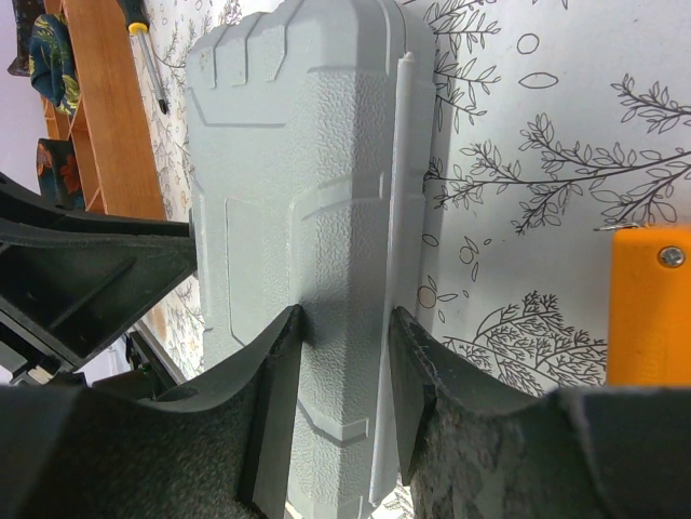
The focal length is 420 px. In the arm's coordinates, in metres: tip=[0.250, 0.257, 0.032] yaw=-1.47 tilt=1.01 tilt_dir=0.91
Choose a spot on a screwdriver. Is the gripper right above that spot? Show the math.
Screwdriver: pixel (136, 28)
Where the gripper would land: (347, 317)
Gap right in the picture ~ -0.295 m
Gap up in the picture ~ 0.158 m
Picture right, in the arm's axes = (cos(yaw), sin(yaw)) = (cos(-1.47), sin(-1.47)) = (0.101, -0.995)
Picture up, in the arm's axes = (-sin(yaw), cos(yaw)) = (0.995, 0.101)
Move = gap right * picture right + gap up * picture up = -0.295 * (0.101, -0.995) + 0.158 * (0.995, 0.101) = (0.127, 0.309) m
New position = tip + move = (0.250, 0.257) + (0.127, 0.309) = (0.377, 0.566) m
Length of the move = sqrt(0.127**2 + 0.309**2) = 0.334 m
Lined up (within 0.02 m)? 0.334 >= 0.02, so no
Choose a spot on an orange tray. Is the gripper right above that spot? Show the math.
Orange tray: pixel (97, 119)
Where the gripper would land: (347, 317)
Gap right in the picture ~ -0.327 m
Gap up in the picture ~ 0.088 m
Picture right, in the arm's axes = (cos(yaw), sin(yaw)) = (cos(-1.47), sin(-1.47)) = (0.101, -0.995)
Picture up, in the arm's axes = (-sin(yaw), cos(yaw)) = (0.995, 0.101)
Move = gap right * picture right + gap up * picture up = -0.327 * (0.101, -0.995) + 0.088 * (0.995, 0.101) = (0.055, 0.334) m
New position = tip + move = (0.250, 0.257) + (0.055, 0.334) = (0.305, 0.591) m
Length of the move = sqrt(0.055**2 + 0.334**2) = 0.338 m
Lined up (within 0.02 m)? 0.338 >= 0.02, so no
